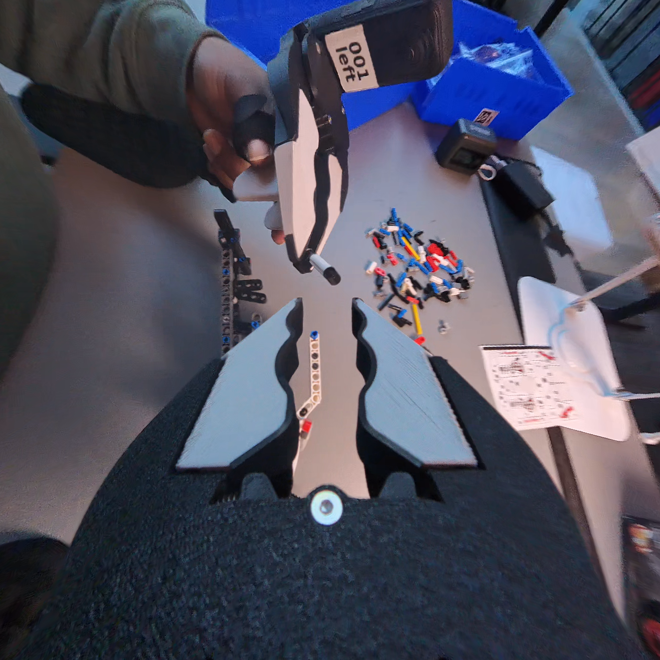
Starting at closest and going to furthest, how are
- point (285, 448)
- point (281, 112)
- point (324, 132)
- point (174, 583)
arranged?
point (174, 583) < point (285, 448) < point (281, 112) < point (324, 132)

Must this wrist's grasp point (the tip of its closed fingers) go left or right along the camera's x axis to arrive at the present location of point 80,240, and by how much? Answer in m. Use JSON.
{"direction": "left", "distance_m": 0.237}

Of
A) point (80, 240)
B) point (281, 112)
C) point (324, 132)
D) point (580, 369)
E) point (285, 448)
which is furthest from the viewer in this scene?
point (580, 369)

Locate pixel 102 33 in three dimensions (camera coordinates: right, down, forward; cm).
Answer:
(-18.3, -23.8, 22.3)

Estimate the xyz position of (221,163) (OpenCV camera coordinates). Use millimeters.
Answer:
(-86, -132, 219)

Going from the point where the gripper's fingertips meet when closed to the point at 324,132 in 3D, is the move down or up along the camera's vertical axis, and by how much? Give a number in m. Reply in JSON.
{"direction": "up", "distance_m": 0.130}

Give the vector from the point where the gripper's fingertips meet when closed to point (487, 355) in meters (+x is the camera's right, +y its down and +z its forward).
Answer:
(0.204, 0.047, 0.207)

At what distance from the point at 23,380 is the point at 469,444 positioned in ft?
1.008

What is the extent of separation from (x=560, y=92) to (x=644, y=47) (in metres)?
5.297

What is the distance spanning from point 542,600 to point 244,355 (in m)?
0.088

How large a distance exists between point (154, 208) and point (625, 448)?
661 mm

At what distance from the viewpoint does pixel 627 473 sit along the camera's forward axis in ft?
1.180

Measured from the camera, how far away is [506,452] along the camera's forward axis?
66mm

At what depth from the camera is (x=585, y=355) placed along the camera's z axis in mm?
403

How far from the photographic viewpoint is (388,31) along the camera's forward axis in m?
0.174

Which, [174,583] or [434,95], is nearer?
[174,583]

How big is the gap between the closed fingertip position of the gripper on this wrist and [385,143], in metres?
0.436

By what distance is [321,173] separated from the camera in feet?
0.645

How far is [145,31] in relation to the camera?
0.211 m

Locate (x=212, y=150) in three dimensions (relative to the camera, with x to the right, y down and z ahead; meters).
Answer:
(-0.091, -0.140, 0.215)

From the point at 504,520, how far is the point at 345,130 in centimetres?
26.4

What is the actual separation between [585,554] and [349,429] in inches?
9.18

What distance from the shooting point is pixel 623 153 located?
2735 millimetres

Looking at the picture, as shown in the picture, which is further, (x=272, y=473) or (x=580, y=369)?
(x=580, y=369)

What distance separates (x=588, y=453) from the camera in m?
0.352

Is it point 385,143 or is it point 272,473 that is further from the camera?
point 385,143

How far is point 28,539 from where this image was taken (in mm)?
179
